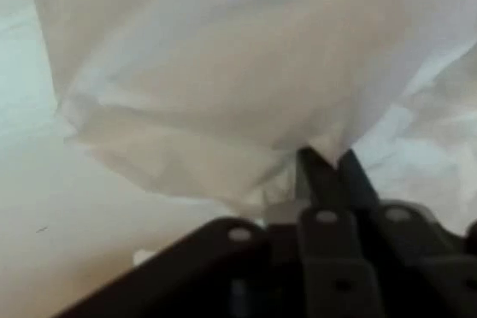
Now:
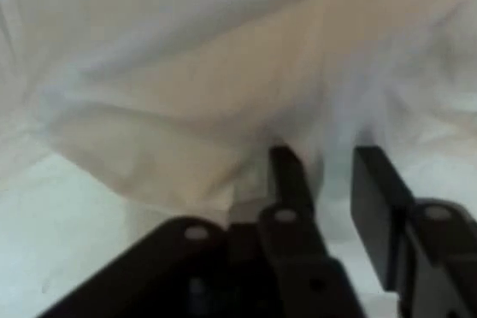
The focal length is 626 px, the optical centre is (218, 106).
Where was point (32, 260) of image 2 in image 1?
out of view
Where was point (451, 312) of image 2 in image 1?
on the gripper
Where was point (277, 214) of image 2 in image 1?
on the gripper
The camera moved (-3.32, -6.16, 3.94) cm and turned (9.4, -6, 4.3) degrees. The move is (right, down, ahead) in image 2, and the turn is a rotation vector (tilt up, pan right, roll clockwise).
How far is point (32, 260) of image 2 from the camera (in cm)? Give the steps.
Same point in image 1: out of view, so can't triangulate
Depth ~ 20.2 cm
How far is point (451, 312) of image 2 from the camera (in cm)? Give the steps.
Same point in image 1: it moves with the camera, so can't triangulate
Depth ~ 10.2 cm
